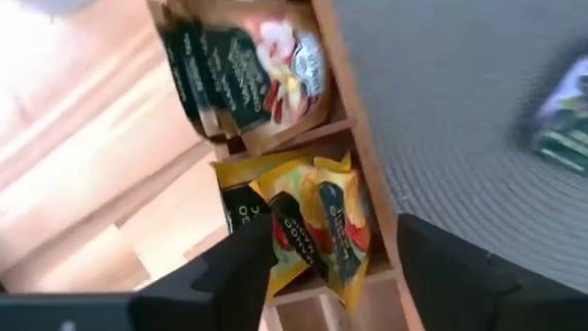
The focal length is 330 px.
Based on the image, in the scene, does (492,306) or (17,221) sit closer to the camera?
(492,306)

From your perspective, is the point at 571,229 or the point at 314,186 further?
the point at 571,229

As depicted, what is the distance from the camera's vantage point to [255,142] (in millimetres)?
146

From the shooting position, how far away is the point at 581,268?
190mm

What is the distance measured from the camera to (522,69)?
0.19 meters

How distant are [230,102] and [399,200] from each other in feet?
0.41

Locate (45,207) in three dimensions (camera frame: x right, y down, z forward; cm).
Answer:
(-18.1, 3.0, 24.4)

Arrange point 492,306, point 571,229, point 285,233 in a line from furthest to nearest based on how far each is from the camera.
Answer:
point 571,229, point 285,233, point 492,306

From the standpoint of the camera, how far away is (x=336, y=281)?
14.0 cm

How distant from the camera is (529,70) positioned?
7.53 inches

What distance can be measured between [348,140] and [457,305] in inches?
4.14

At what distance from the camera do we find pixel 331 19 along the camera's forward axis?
161mm

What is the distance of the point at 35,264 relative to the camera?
24.7 cm

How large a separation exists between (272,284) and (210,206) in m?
0.10

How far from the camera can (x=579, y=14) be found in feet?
0.61

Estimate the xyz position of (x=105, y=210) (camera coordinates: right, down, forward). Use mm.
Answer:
(-134, 32, 237)

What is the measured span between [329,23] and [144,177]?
0.16 metres
